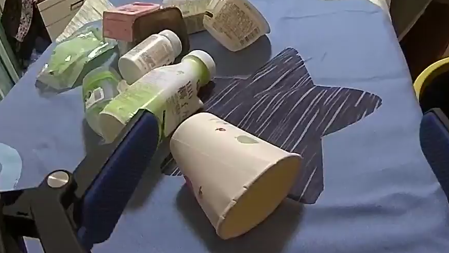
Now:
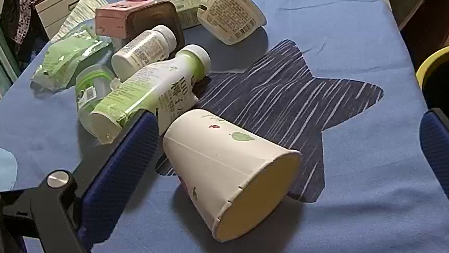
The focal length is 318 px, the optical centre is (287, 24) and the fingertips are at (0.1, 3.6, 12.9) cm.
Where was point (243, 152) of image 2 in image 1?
[248, 154]
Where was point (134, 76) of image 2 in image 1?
[142, 79]
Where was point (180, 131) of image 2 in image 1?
[188, 133]
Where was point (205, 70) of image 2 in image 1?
[210, 76]
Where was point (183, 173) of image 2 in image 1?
[189, 173]
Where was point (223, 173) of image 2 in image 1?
[228, 173]
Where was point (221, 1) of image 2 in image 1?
[227, 9]
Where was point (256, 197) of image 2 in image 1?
[259, 197]
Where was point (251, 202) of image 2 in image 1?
[254, 202]
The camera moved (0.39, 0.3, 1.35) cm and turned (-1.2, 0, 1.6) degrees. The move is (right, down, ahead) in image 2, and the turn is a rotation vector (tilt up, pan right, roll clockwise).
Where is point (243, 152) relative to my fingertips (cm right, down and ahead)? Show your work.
Match in image 1: (248, 154)
Lens distortion: small
Without the rotation = (248, 154) rotated by (1.2, 0, -1.6) degrees = (252, 147)
Disparity in x = 252 - 243 = 9 px, too small to triangulate
Estimated depth ≈ 19.6 cm
Right of the camera ≈ -2.9 cm
Down from the camera ≈ 8.4 cm
From the fingertips = (right, down, depth) - fingertips = (-2.9, 8.4, 19.6) - (0.1, 3.6, 12.9) = (-3.0, 4.8, 6.7) cm
Between the fingers? no
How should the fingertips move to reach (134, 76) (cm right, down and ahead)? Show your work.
Match in image 1: (142, 79)
Lens distortion: too large to triangulate
Estimated depth ≈ 28.0 cm
Right of the camera ≈ -14.9 cm
Down from the camera ≈ 5.0 cm
From the fingertips = (right, down, depth) - fingertips = (-14.9, 5.0, 28.0) - (0.1, 3.6, 12.9) = (-15.0, 1.4, 15.1) cm
Between the fingers? no
